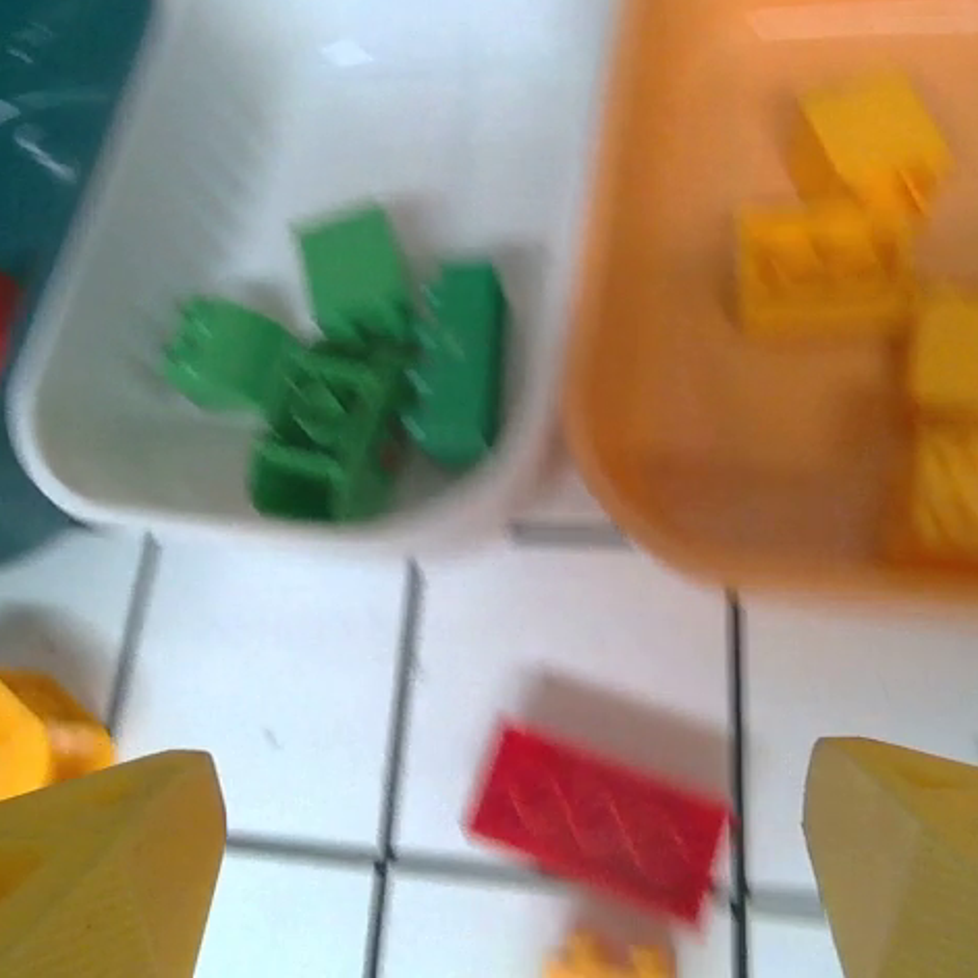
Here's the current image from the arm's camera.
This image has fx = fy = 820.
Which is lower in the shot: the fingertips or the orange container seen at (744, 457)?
the fingertips
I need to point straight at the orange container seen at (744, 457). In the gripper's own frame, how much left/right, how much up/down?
7.6 centimetres right, 3.2 centimetres down
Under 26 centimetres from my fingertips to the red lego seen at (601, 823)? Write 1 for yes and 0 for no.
1
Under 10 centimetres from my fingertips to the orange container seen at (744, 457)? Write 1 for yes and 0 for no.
0
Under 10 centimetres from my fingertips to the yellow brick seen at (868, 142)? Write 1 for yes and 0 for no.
0
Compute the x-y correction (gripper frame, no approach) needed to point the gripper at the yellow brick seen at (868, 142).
11.1 centimetres right, 5.6 centimetres up
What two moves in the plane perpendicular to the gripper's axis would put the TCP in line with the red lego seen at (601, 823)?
2.6 centimetres right, 9.7 centimetres down
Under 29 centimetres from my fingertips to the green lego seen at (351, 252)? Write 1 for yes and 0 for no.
1
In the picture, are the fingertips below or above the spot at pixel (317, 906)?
above
